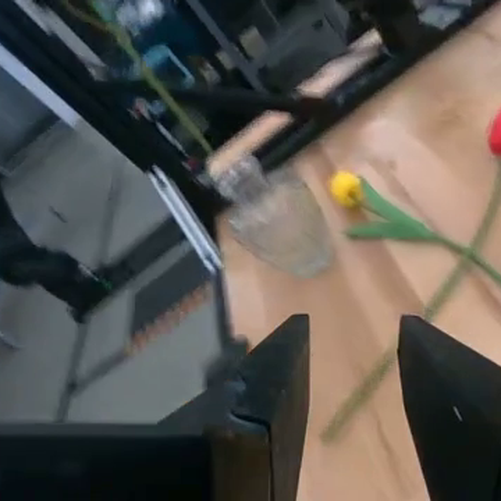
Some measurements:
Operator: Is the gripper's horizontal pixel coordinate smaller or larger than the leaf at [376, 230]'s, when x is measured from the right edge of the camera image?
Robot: larger
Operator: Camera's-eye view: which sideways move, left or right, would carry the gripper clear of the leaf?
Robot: left
